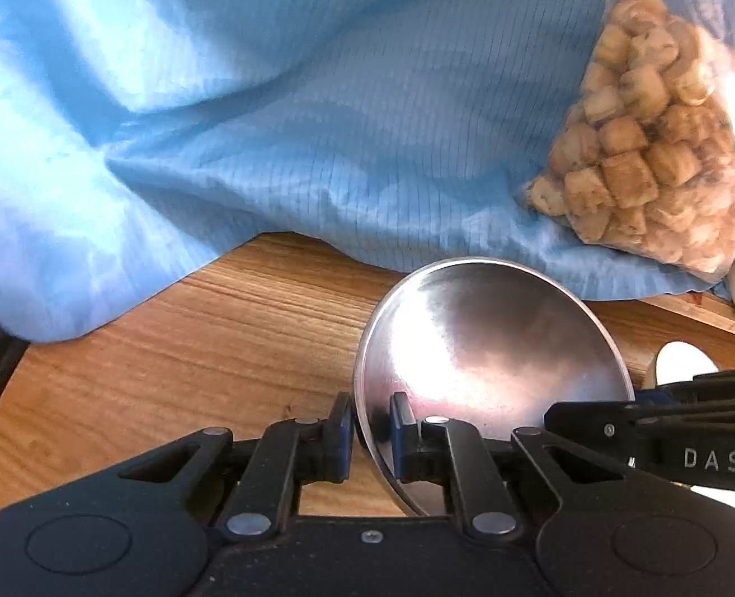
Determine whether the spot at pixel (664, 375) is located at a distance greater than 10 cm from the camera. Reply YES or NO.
YES
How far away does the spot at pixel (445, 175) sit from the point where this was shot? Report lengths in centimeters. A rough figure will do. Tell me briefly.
The spot at pixel (445, 175) is at a depth of 24 cm.
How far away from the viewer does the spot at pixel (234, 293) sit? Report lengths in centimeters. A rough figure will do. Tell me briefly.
The distance from the camera to the spot at pixel (234, 293) is 25 cm.
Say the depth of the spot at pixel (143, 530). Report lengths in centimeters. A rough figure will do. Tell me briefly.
Along the camera's viewing axis, the spot at pixel (143, 530) is 5 cm out.
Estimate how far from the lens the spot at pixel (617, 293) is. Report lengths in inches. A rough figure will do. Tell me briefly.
The estimated depth of the spot at pixel (617, 293) from the camera is 9 in.
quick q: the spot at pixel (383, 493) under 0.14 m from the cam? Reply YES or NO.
NO
